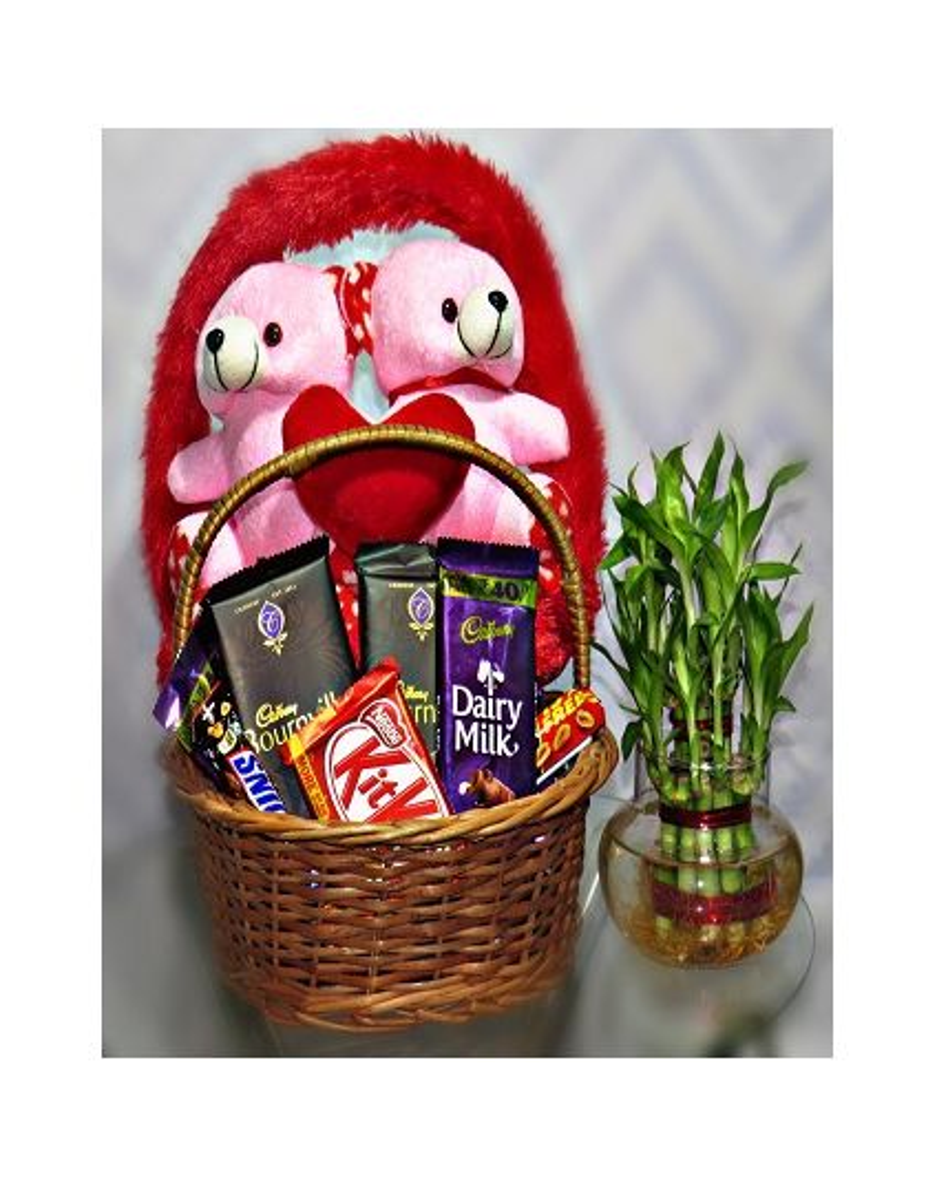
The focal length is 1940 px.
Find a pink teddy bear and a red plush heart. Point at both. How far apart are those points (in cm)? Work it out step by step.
Pink teddy bear: at (253, 407), depth ~ 118.1 cm
Red plush heart: at (376, 471), depth ~ 114.6 cm
Offset across the image ~ 8.7 cm
Depth offset = 118.1 - 114.6 = 3.5 cm
Total distance = sqrt(offset across the image**2 + depth offset**2) = sqrt(8.7**2 + 3.5**2) = 9.4 cm
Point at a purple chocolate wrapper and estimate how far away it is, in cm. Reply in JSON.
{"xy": [487, 665], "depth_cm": 106.8}
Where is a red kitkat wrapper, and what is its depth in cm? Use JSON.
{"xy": [365, 756], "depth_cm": 103.1}
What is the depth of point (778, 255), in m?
1.25
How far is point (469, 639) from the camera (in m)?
1.07
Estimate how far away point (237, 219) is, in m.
1.18
